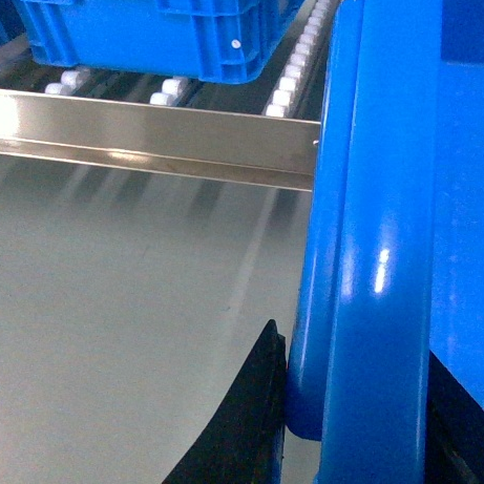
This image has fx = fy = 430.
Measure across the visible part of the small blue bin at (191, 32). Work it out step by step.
Real size ~ 33.9 cm
Edge pixels: (27, 32), (283, 32)
Apparent size = 283 - 27 = 256 px
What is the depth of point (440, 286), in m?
0.23
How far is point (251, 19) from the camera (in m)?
0.50
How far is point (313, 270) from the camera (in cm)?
7.9
